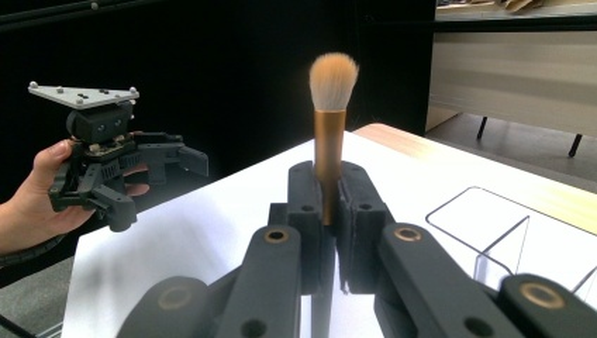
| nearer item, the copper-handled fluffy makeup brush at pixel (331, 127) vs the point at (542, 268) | the copper-handled fluffy makeup brush at pixel (331, 127) |
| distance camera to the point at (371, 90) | 148.8 centimeters |
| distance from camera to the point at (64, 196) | 25.5 centimeters |
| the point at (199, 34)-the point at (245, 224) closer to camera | the point at (245, 224) |
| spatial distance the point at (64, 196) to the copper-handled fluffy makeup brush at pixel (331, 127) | 26.7 centimeters |
